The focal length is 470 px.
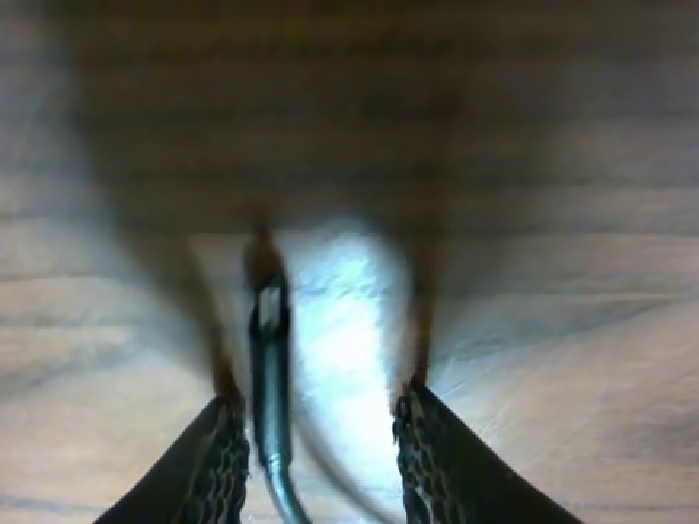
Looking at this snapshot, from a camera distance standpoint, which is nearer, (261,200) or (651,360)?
(261,200)

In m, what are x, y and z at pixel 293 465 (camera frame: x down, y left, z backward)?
(0.046, 0.013, -0.106)

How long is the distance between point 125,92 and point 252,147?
0.66 inches

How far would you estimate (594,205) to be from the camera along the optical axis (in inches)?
2.81

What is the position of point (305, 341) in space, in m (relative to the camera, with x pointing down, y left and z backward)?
(0.014, 0.008, -0.083)

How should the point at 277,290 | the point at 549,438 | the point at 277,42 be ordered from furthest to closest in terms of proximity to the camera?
1. the point at 549,438
2. the point at 277,290
3. the point at 277,42

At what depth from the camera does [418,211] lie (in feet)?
0.23

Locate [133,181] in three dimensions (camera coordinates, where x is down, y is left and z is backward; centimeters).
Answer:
(-1.1, 3.0, -6.3)

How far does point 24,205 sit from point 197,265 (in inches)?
1.02

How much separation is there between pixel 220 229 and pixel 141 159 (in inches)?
0.58

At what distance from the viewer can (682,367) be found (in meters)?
0.10

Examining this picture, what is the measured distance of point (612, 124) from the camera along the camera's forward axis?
6.4 centimetres

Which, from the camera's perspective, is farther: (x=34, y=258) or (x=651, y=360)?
(x=651, y=360)

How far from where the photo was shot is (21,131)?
57mm

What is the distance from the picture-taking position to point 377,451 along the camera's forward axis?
10.6 centimetres

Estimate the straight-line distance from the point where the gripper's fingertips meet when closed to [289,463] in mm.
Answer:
16

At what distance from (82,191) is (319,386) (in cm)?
5.4

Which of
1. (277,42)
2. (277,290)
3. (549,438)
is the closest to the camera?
(277,42)

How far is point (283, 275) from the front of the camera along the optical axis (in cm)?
7.5

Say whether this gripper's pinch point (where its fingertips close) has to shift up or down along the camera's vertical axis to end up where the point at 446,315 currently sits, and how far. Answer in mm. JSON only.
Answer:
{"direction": "up", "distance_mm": 25}

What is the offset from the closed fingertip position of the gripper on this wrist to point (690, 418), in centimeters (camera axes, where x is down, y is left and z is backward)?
(-0.1, -8.2, -1.3)

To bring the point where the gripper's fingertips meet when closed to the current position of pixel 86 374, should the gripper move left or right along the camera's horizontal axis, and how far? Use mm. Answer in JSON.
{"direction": "left", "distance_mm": 42}

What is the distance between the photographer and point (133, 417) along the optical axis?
95 millimetres

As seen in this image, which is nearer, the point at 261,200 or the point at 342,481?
the point at 261,200

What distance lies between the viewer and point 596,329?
8.8cm

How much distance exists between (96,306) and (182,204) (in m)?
0.03

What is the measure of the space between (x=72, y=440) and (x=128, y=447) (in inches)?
0.48
